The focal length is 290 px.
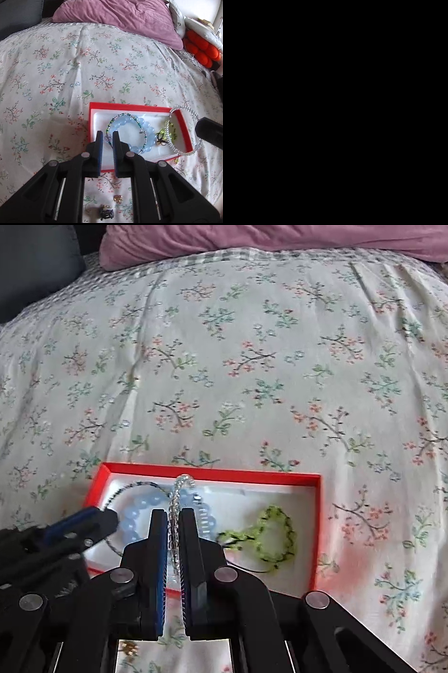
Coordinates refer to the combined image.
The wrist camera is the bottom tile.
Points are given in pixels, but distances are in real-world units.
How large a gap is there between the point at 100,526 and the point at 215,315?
293mm

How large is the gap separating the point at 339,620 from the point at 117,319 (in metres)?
0.46

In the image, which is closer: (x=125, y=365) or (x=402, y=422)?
(x=402, y=422)

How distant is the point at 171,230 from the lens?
1.505 ft

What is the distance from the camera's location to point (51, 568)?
12.1cm

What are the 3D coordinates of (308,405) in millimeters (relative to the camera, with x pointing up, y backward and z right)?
(43, -284, 85)

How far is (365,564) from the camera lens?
0.659ft

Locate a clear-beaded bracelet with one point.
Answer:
(184, 494)

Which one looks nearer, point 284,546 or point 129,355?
point 284,546

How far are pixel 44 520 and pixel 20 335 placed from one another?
1.523ft

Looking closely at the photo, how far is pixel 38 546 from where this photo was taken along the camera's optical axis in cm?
14.8

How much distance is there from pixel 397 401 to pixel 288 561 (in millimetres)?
201

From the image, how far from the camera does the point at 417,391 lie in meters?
0.27

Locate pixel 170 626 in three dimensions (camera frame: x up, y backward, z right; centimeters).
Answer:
(-14.1, -20.1, -3.7)

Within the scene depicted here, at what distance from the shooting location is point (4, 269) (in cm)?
52.7

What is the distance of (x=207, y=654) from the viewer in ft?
0.61

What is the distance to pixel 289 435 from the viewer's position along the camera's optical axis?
0.28 metres

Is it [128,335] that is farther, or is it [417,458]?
[128,335]
